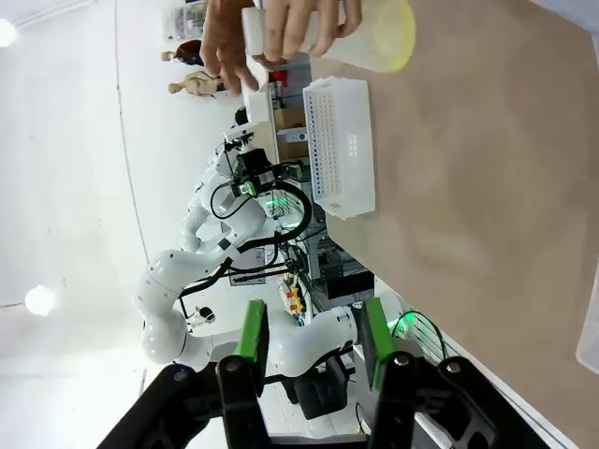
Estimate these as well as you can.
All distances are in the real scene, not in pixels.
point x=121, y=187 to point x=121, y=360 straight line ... 218.1cm.
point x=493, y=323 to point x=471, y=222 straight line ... 14.1cm.
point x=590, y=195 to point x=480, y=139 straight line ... 16.7cm.
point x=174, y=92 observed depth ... 373.3cm.
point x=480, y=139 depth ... 37.2cm.
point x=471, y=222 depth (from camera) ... 41.9cm.
